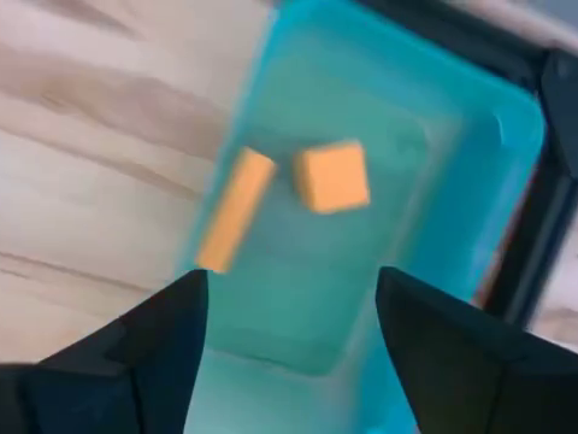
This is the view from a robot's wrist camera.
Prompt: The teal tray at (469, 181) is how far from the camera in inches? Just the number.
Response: 9

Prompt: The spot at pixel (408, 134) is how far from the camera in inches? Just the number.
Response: 9

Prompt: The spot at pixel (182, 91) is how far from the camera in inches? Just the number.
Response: 8

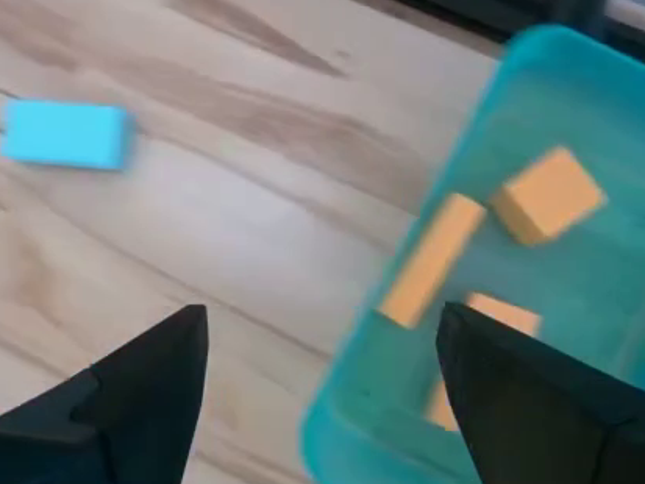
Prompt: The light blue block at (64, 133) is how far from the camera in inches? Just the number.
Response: 9

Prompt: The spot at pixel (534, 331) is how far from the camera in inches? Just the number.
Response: 10

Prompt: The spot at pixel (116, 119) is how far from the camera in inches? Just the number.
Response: 10

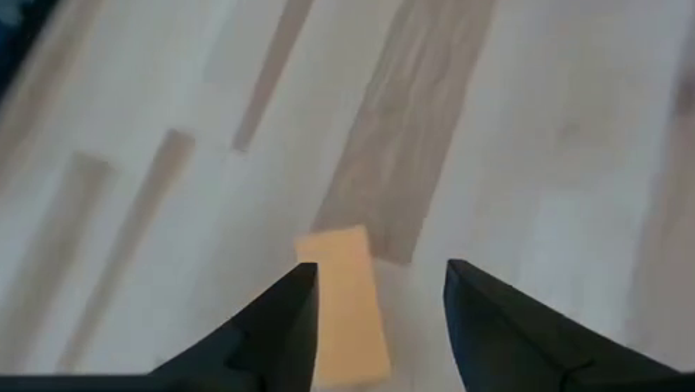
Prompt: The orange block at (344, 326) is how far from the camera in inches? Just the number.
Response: 7

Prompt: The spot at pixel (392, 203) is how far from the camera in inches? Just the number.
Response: 9

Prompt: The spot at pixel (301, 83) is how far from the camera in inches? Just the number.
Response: 10

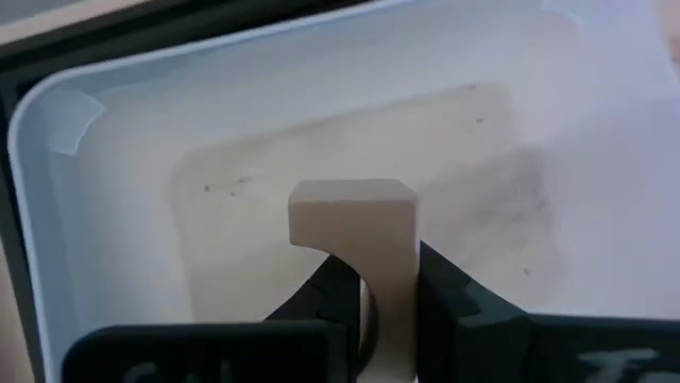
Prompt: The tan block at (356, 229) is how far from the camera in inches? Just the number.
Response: 3

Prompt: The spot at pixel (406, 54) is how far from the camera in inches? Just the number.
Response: 7

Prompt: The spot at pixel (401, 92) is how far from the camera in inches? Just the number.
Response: 7

